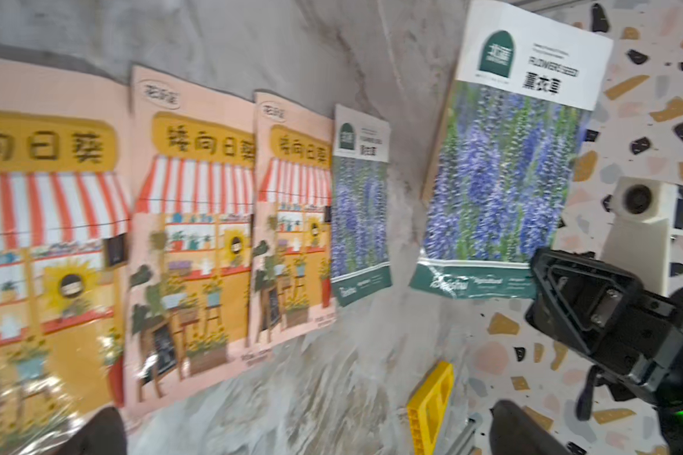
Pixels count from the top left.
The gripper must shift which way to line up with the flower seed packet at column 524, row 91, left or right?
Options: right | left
right
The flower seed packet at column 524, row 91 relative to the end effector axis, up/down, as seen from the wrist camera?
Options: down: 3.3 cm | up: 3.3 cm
up: 3.3 cm
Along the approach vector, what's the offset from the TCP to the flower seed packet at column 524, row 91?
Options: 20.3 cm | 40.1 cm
20.3 cm
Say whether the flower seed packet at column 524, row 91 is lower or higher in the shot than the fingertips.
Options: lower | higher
higher
